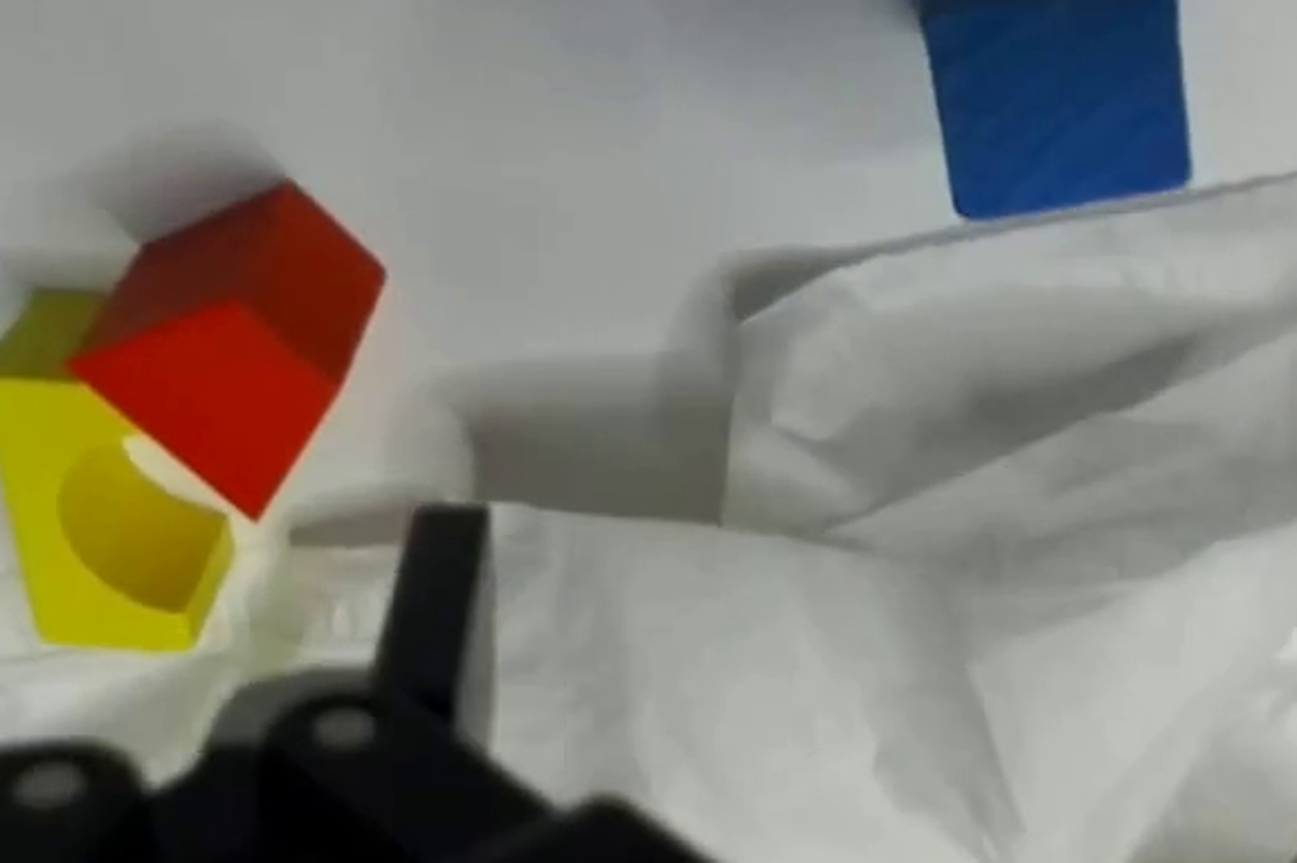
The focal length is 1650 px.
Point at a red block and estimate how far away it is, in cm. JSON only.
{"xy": [241, 331], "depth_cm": 24.9}
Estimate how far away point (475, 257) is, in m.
0.28
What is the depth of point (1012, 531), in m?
0.27
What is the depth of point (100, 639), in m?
0.30
